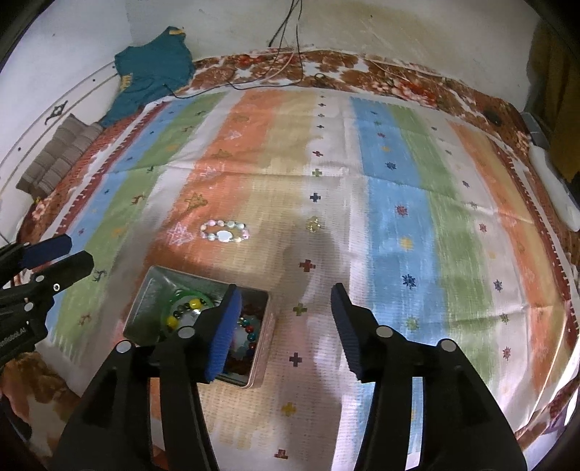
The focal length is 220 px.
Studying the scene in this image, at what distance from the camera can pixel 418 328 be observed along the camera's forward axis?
0.223 m

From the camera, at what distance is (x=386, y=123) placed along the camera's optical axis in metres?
0.475

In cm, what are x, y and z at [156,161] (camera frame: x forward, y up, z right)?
(40.6, 16.4, -29.0)

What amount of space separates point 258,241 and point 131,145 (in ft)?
1.665

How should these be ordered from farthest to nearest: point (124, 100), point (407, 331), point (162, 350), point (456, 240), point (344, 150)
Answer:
point (124, 100)
point (344, 150)
point (456, 240)
point (407, 331)
point (162, 350)

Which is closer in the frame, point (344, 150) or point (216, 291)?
point (216, 291)

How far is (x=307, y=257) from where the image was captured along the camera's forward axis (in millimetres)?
282

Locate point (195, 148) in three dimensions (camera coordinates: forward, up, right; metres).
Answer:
(0.426, 0.192, -0.204)

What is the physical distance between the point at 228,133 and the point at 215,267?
321 mm

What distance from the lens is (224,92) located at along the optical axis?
0.591m

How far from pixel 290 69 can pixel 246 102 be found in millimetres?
310

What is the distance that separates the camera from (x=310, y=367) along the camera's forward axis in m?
0.200

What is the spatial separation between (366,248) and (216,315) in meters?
0.241

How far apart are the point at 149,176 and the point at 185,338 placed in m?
0.428

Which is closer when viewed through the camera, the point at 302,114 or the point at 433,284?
the point at 433,284

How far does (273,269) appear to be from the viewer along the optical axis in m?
0.276

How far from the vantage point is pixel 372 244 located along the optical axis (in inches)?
11.41

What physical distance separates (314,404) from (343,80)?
0.853m

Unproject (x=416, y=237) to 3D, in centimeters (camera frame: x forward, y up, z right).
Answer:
(29.3, -0.2, 18.9)

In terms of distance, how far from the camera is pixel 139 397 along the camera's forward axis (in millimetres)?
46

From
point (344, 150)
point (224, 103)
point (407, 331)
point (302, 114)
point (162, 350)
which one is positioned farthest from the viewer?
point (224, 103)

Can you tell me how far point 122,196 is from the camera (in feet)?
1.176
